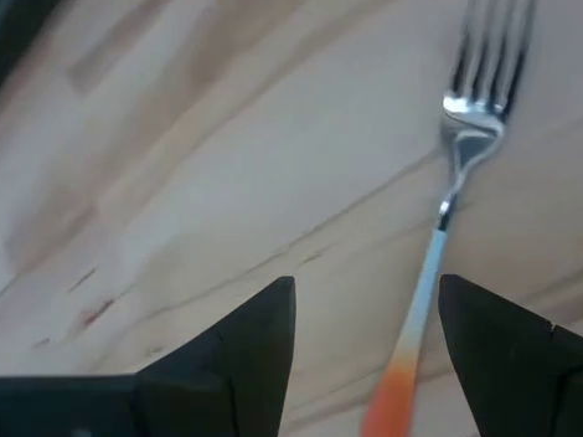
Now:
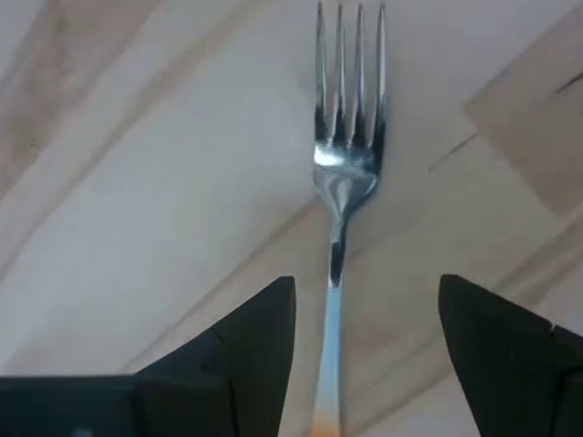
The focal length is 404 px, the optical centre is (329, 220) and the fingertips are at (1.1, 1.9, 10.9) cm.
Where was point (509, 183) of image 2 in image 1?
out of view
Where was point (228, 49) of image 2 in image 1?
[384, 14]
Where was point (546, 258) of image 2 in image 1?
out of view
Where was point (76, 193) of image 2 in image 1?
[231, 123]
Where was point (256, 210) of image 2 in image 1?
[383, 155]
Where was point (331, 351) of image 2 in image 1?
[425, 289]
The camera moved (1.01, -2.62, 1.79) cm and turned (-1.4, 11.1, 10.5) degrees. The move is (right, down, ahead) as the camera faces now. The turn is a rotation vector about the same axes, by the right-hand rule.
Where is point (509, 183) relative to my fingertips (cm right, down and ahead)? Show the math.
Match in image 1: out of view, so can't triangulate
Depth ~ 12.2 cm
Right of the camera = (x - centre x) * depth / focal length = (509 - 329) * 12.2 / 404 = 5.4 cm
Down from the camera = (y - centre y) * depth / focal length = (183 - 220) * 12.2 / 404 = -1.1 cm
Offset = (right, down, depth) - fingertips = (5.4, -1.1, 12.2) - (1.1, 1.9, 10.9) = (4.3, -3.0, 1.3) cm
Would closing now pinch that exact spot? no
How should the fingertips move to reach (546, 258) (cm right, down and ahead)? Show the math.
Match in image 1: out of view, so can't triangulate
Depth ~ 12.4 cm
Right of the camera = (x - centre x) * depth / focal length = (546 - 329) * 12.4 / 404 = 6.7 cm
Down from the camera = (y - centre y) * depth / focal length = (258 - 220) * 12.4 / 404 = 1.2 cm
Offset = (right, down, depth) - fingertips = (6.7, 1.2, 12.4) - (1.1, 1.9, 10.9) = (5.6, -0.7, 1.5) cm
Would closing now pinch that exact spot? no
